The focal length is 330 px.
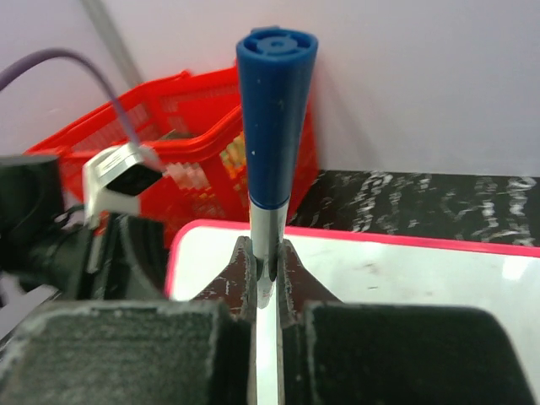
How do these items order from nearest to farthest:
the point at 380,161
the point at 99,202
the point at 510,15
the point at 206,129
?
the point at 99,202, the point at 510,15, the point at 380,161, the point at 206,129

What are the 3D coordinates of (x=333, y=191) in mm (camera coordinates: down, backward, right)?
(-28, -616, 112)

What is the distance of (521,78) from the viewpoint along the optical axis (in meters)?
0.425

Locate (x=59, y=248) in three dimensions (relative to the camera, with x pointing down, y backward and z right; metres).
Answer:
(0.037, -0.283, -0.185)

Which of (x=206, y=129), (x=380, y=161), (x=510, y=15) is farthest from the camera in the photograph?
(x=206, y=129)

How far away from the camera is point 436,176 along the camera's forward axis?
0.556 meters

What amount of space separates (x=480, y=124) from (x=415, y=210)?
15.6cm

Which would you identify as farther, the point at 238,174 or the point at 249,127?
the point at 238,174

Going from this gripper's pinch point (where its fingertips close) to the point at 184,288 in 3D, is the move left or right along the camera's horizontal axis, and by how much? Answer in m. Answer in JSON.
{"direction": "left", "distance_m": 0.069}

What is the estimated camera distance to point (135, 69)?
2.508 feet

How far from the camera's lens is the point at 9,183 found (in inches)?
10.48

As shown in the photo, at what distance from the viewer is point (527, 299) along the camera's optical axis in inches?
6.88

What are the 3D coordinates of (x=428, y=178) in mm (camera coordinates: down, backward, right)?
(-47, -562, 264)

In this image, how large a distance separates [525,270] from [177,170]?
35.1 centimetres

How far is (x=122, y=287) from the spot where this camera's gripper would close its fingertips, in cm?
17.6

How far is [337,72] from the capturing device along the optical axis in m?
0.543

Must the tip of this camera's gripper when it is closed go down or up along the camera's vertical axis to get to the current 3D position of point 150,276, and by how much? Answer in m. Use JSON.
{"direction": "down", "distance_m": 0.038}

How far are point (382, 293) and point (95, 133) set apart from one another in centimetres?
66.5

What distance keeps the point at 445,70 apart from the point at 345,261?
38.9 centimetres

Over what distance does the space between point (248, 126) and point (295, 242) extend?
180 millimetres

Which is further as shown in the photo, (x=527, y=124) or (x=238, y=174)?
(x=527, y=124)

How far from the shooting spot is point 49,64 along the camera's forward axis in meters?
0.633

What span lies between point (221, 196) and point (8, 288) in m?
0.489

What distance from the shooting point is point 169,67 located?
0.721m

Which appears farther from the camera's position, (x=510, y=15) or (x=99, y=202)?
(x=510, y=15)

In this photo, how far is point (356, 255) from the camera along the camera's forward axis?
0.215m

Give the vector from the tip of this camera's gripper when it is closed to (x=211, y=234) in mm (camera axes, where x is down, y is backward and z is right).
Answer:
(3, -112, -47)
